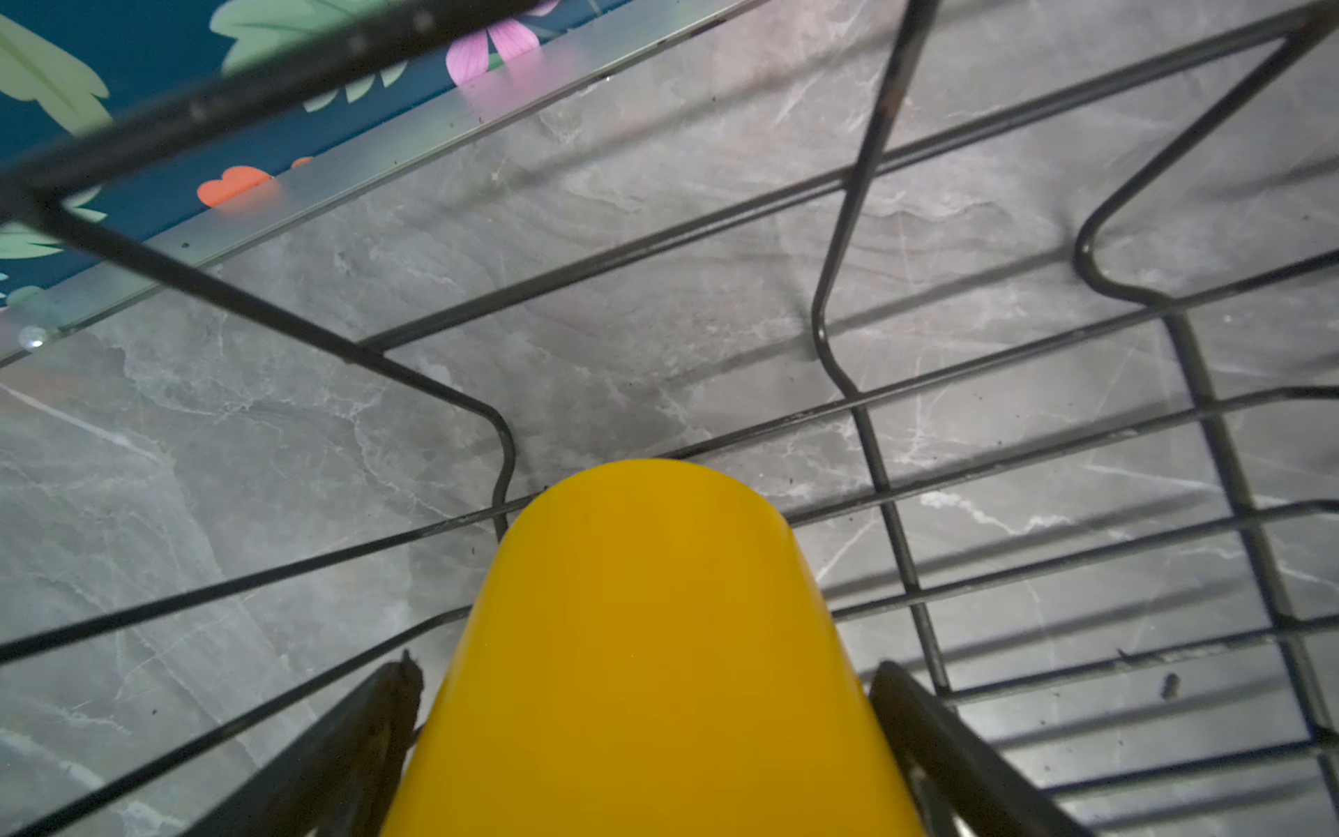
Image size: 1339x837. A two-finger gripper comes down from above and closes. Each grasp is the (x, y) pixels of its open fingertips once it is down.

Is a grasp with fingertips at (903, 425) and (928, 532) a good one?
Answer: Yes

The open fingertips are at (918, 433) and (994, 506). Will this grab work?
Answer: Yes

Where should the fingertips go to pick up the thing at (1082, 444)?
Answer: [[939, 424], [968, 515]]

